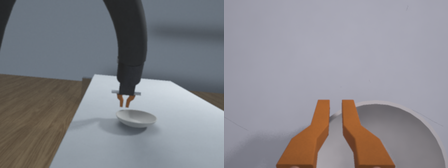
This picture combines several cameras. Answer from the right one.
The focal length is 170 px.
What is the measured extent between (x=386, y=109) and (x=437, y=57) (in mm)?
78

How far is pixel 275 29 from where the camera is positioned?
164 millimetres

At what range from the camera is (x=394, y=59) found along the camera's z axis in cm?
16.3

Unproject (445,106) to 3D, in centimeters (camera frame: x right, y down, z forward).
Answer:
(10.7, 2.2, 16.1)

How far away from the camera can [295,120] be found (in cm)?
16.0

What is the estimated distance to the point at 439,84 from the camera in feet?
0.532

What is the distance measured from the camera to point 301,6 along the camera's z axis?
16.5cm

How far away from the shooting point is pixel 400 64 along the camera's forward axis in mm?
163

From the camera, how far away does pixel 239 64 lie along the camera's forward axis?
16.2 centimetres

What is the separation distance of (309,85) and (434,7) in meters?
0.147

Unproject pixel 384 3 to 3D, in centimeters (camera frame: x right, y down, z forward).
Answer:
(4.9, -8.0, 16.6)

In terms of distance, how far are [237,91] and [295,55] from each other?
0.216ft

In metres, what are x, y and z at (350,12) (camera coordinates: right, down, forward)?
(0.015, -0.071, 0.165)

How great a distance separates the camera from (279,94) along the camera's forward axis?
0.161m

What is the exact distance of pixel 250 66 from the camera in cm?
16.2

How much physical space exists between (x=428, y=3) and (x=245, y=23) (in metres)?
0.184

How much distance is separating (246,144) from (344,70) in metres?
0.119

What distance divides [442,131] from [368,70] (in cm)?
9.3
